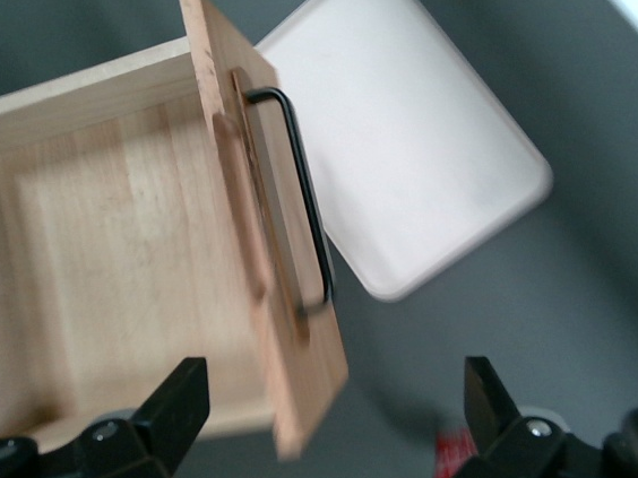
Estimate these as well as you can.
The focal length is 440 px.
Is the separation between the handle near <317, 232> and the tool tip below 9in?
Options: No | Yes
Yes
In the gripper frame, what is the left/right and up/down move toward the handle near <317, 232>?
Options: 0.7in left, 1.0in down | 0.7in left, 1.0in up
0.7in left, 1.0in up
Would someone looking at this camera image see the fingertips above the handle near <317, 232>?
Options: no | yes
no
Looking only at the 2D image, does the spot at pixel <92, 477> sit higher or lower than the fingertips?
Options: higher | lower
lower
